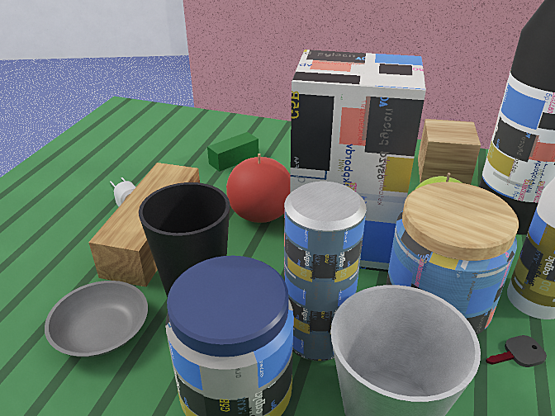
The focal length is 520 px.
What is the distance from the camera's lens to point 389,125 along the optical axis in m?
0.387

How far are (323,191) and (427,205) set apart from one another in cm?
9.6

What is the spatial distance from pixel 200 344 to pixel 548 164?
1.175 ft

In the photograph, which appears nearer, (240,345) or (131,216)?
(240,345)

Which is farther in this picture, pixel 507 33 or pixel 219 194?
pixel 507 33

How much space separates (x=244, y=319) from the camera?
299 millimetres

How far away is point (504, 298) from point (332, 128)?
0.699 feet

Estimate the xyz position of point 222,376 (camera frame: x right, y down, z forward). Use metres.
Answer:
(-0.032, 0.098, 0.299)

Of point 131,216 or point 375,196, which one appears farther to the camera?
point 131,216

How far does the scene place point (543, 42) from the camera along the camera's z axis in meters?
0.419

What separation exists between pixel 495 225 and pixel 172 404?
0.262m

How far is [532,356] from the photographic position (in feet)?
1.287

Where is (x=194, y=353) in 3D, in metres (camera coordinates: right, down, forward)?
(-0.048, 0.085, 0.299)

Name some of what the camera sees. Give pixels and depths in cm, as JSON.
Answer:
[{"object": "block", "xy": [233, 151], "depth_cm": 61.3}, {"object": "cube", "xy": [448, 150], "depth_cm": 56.2}, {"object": "cup", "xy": [401, 352], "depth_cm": 37.1}, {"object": "can", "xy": [320, 260], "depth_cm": 32.9}]

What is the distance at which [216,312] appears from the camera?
0.995ft

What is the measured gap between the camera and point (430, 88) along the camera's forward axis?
0.915m

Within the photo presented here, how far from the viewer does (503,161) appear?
48.8 centimetres

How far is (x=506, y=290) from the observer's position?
45.4 cm
